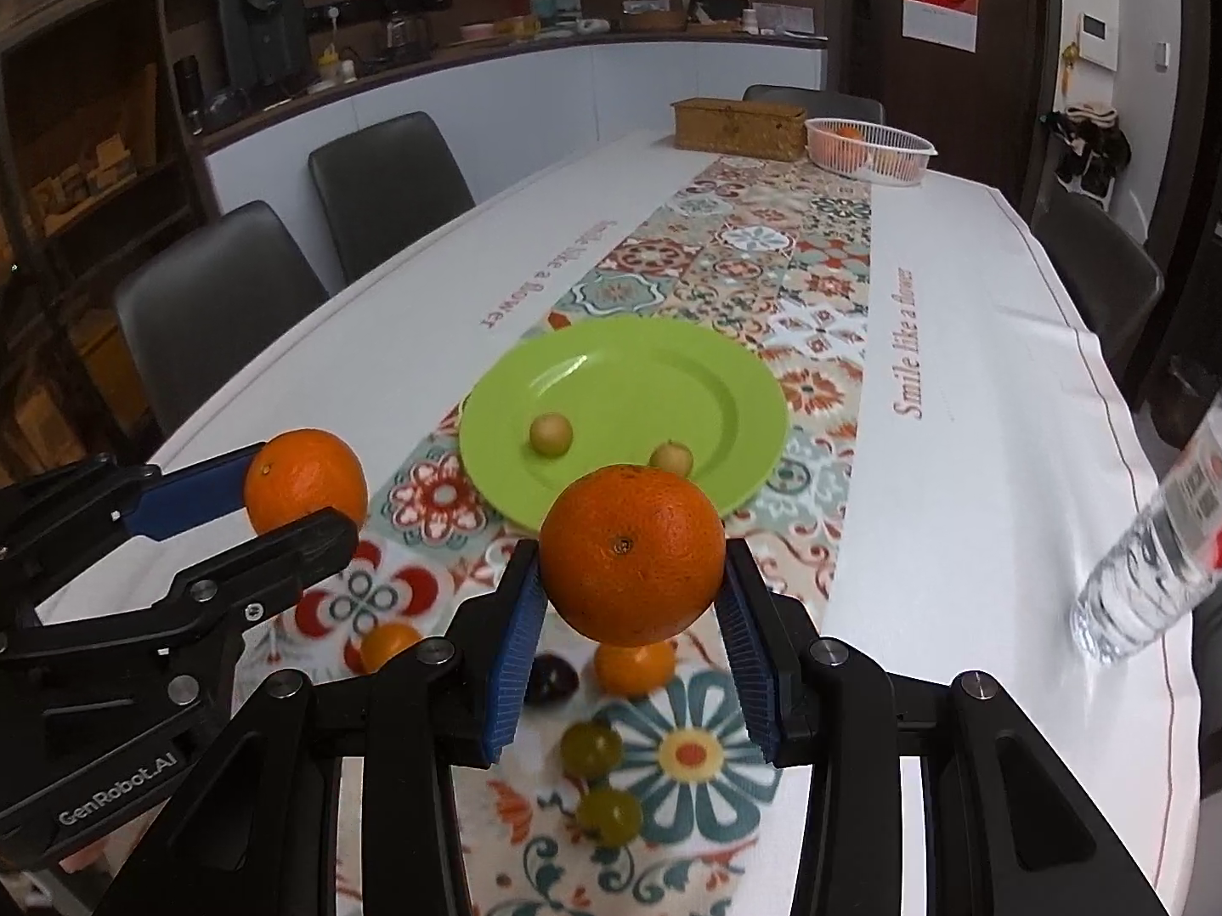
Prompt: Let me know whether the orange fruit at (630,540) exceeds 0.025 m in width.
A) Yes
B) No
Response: A)

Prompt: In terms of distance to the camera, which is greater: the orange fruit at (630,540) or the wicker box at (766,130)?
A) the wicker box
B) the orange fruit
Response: A)

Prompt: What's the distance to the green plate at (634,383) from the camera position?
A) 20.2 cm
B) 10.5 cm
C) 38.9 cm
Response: C)

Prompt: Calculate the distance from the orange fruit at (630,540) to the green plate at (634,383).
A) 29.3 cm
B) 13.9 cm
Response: A)

